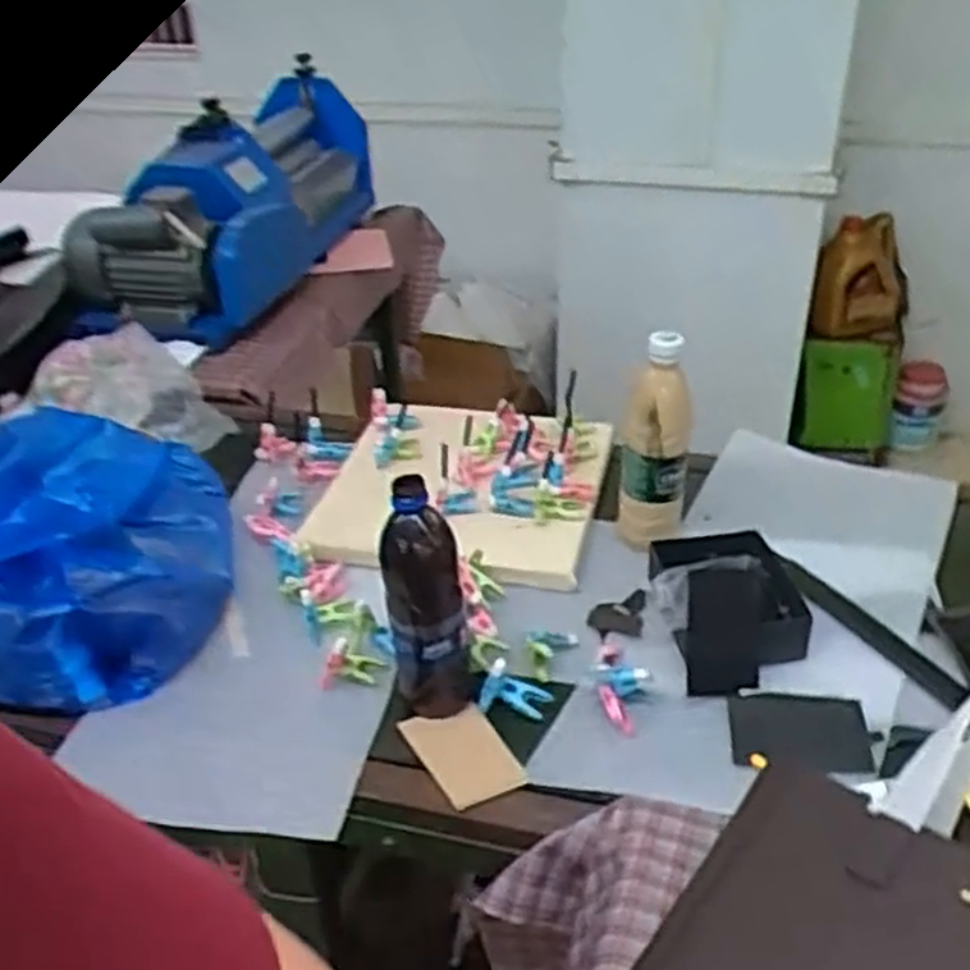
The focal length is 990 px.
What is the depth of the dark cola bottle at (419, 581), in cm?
80.8
